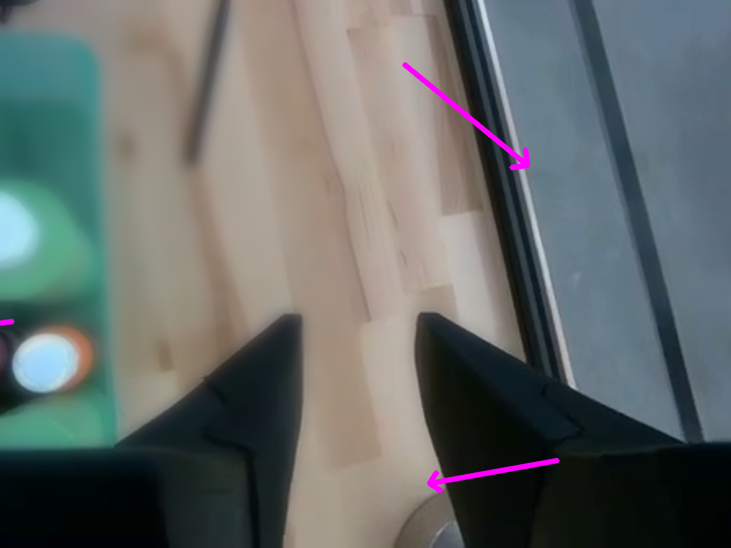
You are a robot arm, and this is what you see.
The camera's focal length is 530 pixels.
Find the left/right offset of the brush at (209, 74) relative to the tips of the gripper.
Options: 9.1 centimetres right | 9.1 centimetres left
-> 9.1 centimetres left
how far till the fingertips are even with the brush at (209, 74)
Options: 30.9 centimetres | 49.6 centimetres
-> 30.9 centimetres
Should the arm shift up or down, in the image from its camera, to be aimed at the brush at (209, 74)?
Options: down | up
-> up
